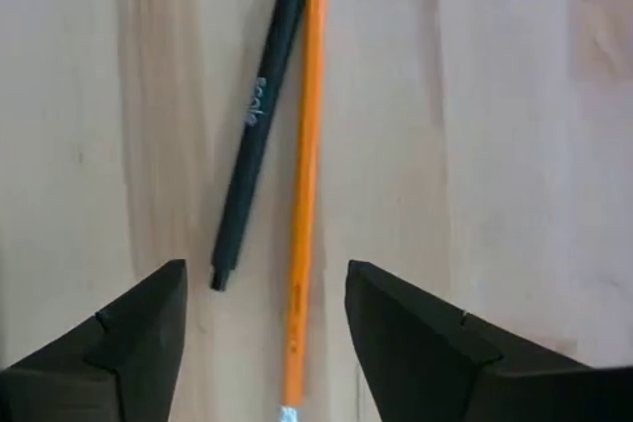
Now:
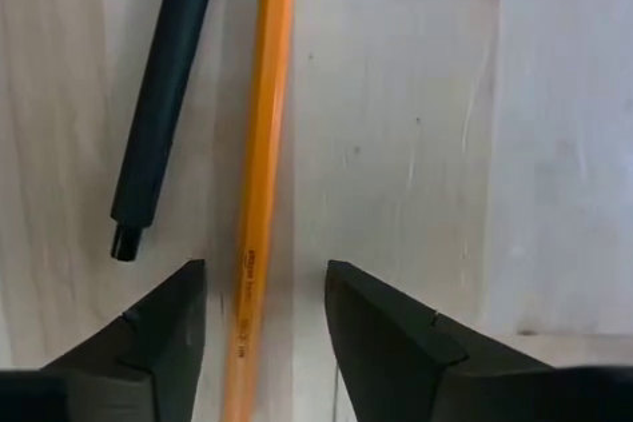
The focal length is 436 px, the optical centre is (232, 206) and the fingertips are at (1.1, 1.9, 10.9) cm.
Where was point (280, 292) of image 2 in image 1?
[317, 309]
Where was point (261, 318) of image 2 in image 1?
[305, 326]
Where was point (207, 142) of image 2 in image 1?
[268, 213]
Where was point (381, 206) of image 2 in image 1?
[382, 247]
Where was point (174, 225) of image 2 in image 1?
[248, 267]
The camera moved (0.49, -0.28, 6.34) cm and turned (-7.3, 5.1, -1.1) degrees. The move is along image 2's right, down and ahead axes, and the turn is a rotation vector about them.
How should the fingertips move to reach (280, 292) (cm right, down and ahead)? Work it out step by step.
In image 1: (317, 309)
Lens distortion: small
Corrected for the turn = (317, 309) rotated by (7.3, -5.1, 1.1) degrees = (274, 252)
Disparity in y = 252 - 292 = -40 px
Pixels from centre = 252 - 206 = 46 px
Depth = (focal length * move down - pixels from centre * move ahead) / disparity = (436 * (-0.28) - 46 * 6.34) / (-40) = (-122.08 - 291.64) / (-40) = -413.72 / (-40) = 10.3 cm
Right of the camera = (x - centre x) * depth / focal length = (280 - 232) * 10.3 / 436 = 1.1 cm
Down from the camera = (y - centre y) * depth / focal length = (292 - 206) * 10.3 / 436 = 2.0 cm
From the fingertips = (right, down, depth) - fingertips = (1.1, 2.0, 10.3) - (1.1, 1.9, 10.9) = (0.0, 0.1, -0.6) cm
Between the fingers? yes
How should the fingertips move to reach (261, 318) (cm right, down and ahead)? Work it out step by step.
In image 1: (305, 326)
Lens distortion: small
Corrected for the turn = (305, 326) rotated by (7.3, -5.1, 1.1) degrees = (262, 268)
Disparity in y = 268 - 318 = -50 px
Pixels from centre = 268 - 206 = 62 px
Depth = (focal length * move down - pixels from centre * move ahead) / disparity = (436 * (-0.28) - 62 * 6.34) / (-50) = (-122.08 - 393.08) / (-50) = -515.16 / (-50) = 10.3 cm
Right of the camera = (x - centre x) * depth / focal length = (261 - 232) * 10.3 / 436 = 0.7 cm
Down from the camera = (y - centre y) * depth / focal length = (318 - 206) * 10.3 / 436 = 2.6 cm
From the fingertips = (right, down, depth) - fingertips = (0.7, 2.6, 10.3) - (1.1, 1.9, 10.9) = (-0.4, 0.7, -0.6) cm
Between the fingers? yes
